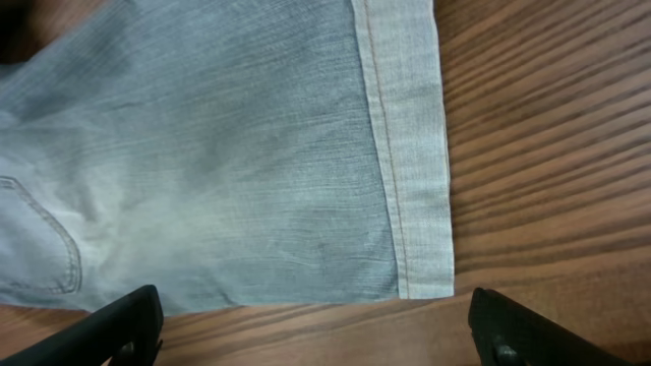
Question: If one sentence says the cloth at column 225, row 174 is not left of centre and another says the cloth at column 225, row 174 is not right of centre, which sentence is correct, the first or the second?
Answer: The second

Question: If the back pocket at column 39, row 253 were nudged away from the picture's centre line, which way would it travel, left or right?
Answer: Left

